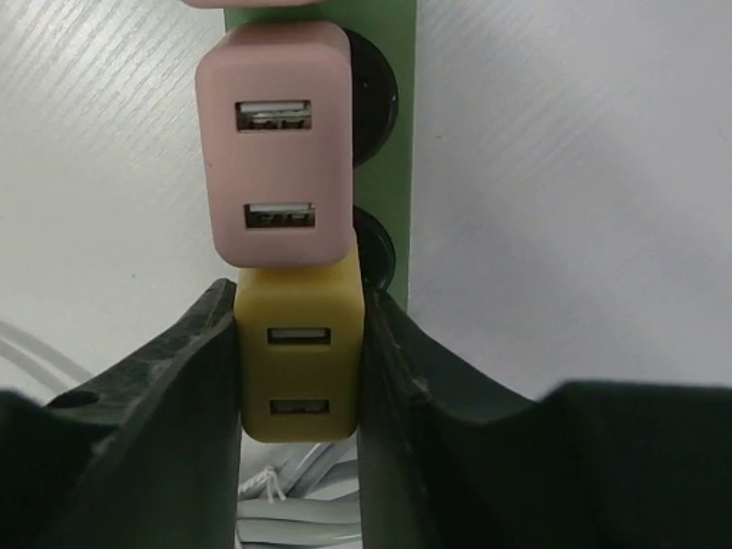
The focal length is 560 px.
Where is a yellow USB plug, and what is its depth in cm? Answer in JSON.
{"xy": [301, 316], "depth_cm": 10.7}
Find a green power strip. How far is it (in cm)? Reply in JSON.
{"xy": [377, 5], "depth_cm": 12.9}
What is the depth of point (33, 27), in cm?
15.9
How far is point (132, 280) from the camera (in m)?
0.194
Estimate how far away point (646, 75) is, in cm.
16.1
